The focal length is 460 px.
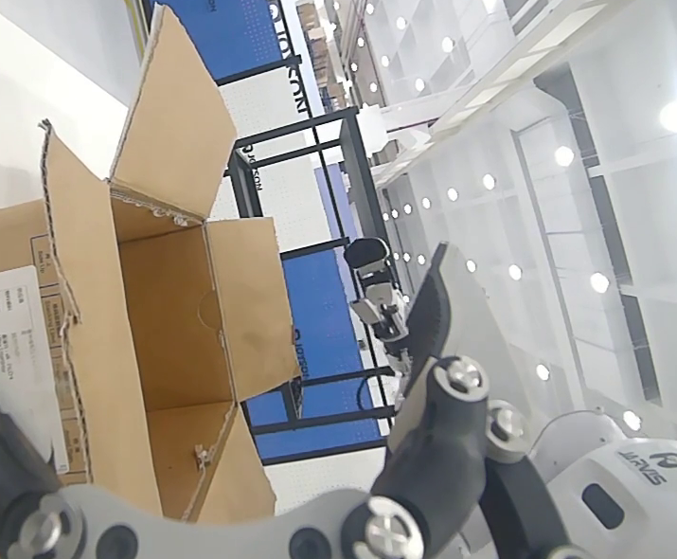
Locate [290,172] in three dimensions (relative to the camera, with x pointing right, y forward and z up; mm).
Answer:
(-337, 3307, 776)

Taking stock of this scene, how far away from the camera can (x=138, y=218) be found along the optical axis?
0.417 m

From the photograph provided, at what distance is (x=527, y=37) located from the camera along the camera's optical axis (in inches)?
178.36

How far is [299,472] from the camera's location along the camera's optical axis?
3516 millimetres

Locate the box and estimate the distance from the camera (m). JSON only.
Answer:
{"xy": [168, 327], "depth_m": 0.550}

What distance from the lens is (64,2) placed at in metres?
1.855

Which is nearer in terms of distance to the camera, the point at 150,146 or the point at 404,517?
the point at 404,517

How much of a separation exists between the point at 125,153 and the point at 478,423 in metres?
0.243

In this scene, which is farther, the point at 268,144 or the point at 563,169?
the point at 563,169

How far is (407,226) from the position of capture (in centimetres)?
674.0

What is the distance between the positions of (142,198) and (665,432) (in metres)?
6.002

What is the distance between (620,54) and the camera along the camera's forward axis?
4.543 m

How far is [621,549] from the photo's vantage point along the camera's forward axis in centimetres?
47.9

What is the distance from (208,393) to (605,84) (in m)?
5.380

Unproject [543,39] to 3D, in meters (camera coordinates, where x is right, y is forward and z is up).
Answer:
(1.902, 4.504, 2.231)

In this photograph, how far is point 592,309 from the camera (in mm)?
5493

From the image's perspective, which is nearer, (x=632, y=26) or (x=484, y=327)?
(x=484, y=327)

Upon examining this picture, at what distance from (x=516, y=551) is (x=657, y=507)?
49.7 centimetres
